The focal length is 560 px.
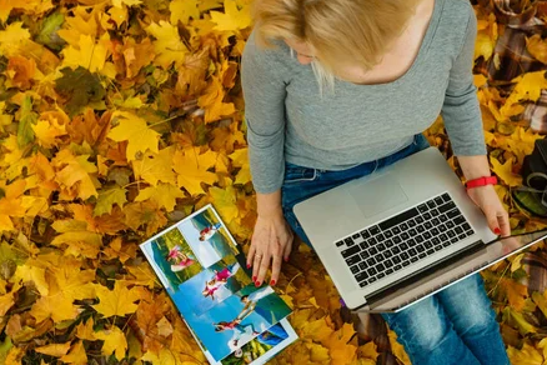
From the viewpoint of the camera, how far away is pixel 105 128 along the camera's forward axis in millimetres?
1998

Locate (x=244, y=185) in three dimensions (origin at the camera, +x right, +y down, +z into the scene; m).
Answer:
(-0.10, 0.01, 2.00)

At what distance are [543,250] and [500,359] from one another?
0.49 metres

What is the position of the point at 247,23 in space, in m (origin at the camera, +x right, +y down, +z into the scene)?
(-0.09, -0.59, 2.07)

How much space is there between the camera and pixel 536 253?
1.97 metres

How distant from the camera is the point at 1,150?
6.51ft

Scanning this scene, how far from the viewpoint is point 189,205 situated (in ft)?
6.52

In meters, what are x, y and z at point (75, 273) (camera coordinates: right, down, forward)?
(-0.64, 0.29, 1.87)

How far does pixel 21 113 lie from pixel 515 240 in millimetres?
1684

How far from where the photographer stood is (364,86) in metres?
1.27

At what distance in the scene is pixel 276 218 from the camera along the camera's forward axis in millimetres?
1751

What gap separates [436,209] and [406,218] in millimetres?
99

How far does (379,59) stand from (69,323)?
53.2 inches

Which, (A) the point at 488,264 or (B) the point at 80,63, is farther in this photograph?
(B) the point at 80,63

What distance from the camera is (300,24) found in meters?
1.04

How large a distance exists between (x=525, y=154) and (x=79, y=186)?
161 centimetres

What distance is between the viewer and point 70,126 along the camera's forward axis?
1.95 metres

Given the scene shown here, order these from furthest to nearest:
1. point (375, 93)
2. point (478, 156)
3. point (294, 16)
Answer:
point (478, 156)
point (375, 93)
point (294, 16)

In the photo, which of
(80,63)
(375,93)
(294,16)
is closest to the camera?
(294,16)

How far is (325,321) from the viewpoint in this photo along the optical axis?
1860mm

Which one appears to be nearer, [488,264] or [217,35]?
[488,264]

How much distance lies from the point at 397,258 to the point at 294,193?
1.21 feet
